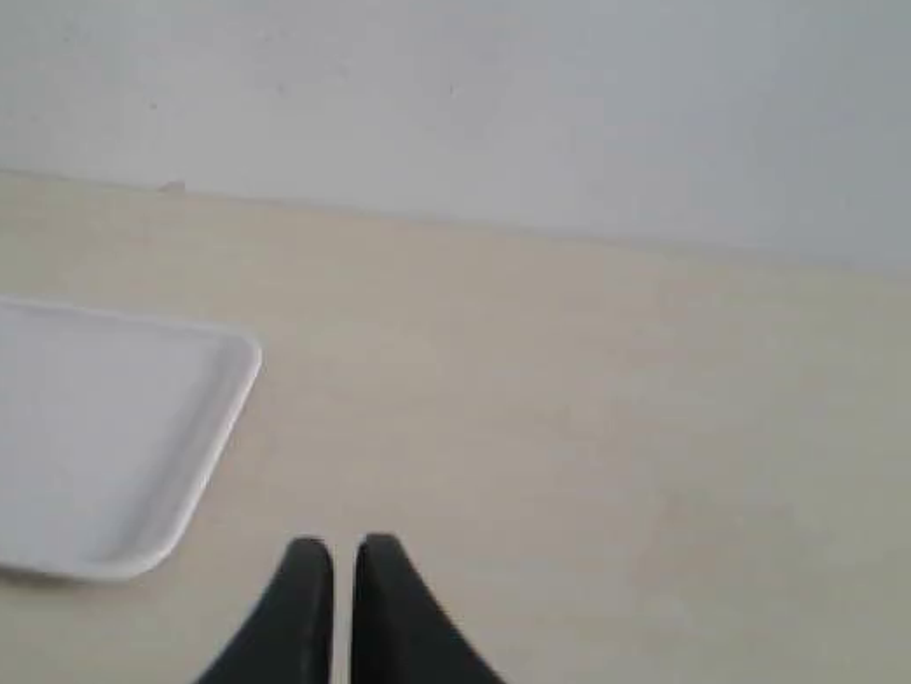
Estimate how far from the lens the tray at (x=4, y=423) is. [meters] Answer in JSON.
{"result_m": 0.440}
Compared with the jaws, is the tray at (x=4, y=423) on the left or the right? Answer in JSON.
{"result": "left"}
